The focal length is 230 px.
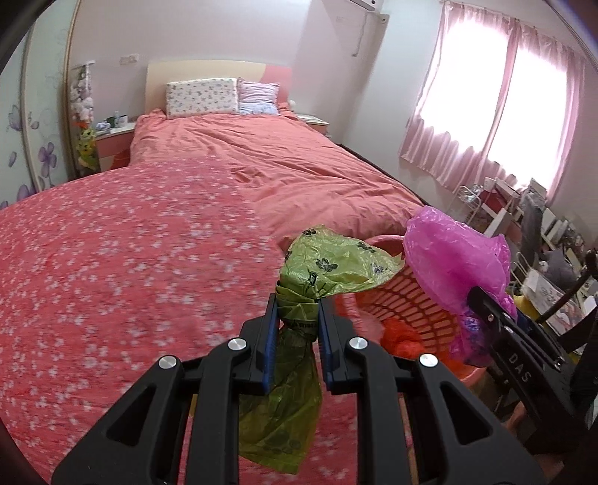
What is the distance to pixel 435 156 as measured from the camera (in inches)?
79.73

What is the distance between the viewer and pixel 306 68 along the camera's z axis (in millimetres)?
2131

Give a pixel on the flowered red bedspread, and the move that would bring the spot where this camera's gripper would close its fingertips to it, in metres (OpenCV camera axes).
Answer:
(112, 253), offset (-0.226, -0.023, 0.083)

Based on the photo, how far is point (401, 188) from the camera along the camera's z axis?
48.51 inches

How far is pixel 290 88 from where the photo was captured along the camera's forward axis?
2.24 meters

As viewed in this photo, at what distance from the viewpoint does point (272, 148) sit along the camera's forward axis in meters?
1.32

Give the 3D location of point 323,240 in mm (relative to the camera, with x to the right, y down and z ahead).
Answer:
(17, -2, 154)

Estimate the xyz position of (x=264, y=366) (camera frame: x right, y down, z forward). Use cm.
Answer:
(-1.1, 4.1, 6.8)

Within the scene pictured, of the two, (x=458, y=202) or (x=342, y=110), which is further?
(x=342, y=110)

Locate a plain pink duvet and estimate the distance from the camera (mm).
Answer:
(284, 164), 1156 mm

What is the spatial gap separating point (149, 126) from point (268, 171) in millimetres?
1193

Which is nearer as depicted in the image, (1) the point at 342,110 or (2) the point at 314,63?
(2) the point at 314,63

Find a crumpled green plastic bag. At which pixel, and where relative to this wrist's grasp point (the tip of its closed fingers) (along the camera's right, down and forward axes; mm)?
(329,264), offset (19, -23, 3)

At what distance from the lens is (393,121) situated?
2365 mm

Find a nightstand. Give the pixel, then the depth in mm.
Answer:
[113,139], 1331 mm

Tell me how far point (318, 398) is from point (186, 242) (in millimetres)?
234

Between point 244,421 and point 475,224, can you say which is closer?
point 244,421

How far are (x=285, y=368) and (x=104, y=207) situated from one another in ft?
1.19

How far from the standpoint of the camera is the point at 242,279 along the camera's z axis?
238 millimetres

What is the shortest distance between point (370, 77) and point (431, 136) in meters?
1.25

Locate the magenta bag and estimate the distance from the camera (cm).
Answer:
(452, 264), 15.8 cm

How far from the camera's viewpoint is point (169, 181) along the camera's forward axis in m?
0.35

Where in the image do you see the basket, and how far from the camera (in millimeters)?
[395, 299], 459 millimeters
